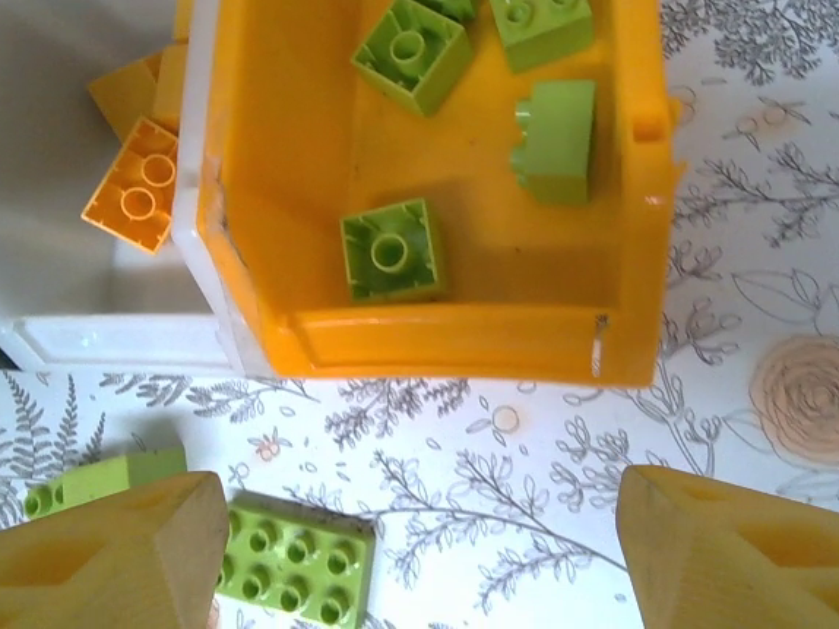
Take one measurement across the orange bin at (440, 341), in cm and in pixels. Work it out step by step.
Actual size ≈ 13.1 cm
Edge pixels: (179, 157), (671, 157)
Size in the image = 671 − 179 = 492 px
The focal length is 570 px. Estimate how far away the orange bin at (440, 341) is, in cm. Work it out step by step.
Distance = focal length × actual size ÷ size in the image = 570 × 13.1 ÷ 492 = 15.2 cm
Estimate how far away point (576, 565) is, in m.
0.184
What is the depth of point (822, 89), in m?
0.186
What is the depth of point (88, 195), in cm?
25.5
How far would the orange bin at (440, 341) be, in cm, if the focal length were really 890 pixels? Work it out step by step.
Distance = focal length × actual size ÷ size in the image = 890 × 13.1 ÷ 492 = 23.7 cm
